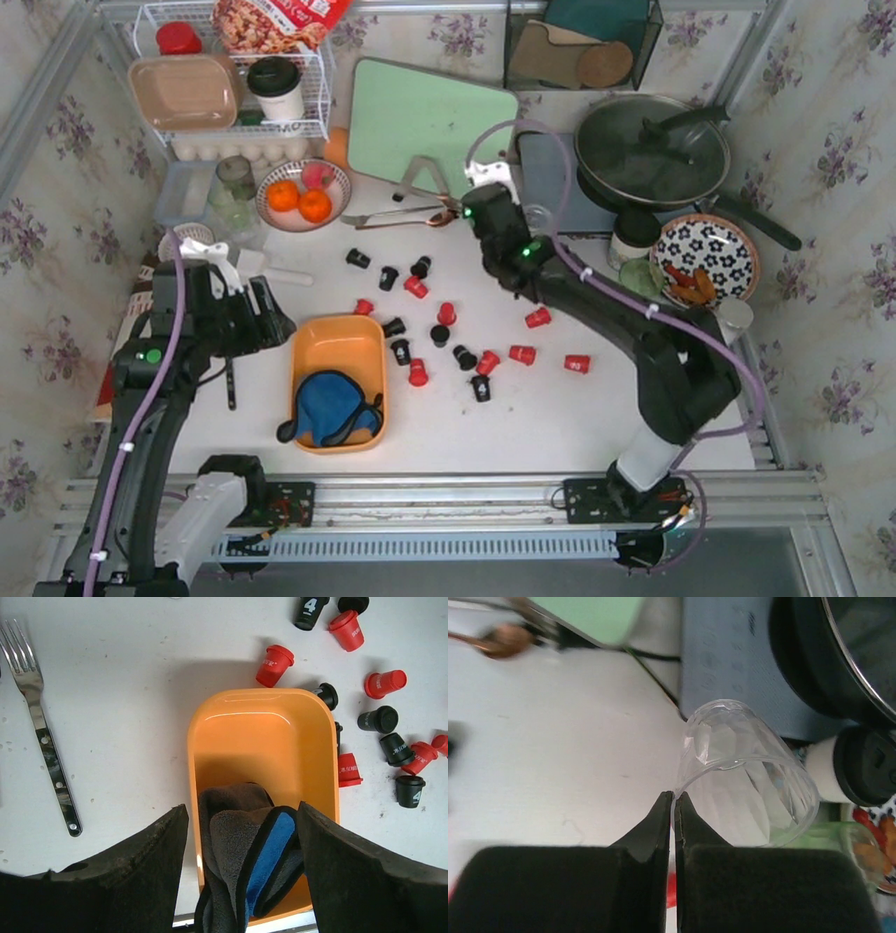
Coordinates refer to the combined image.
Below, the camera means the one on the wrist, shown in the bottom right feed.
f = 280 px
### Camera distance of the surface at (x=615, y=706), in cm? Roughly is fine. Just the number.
31

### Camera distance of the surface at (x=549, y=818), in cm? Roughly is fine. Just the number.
27

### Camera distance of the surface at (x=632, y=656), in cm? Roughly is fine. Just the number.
33

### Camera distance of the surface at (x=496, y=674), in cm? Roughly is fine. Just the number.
28

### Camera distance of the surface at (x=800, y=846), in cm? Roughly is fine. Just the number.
32

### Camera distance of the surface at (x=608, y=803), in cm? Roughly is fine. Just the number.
30

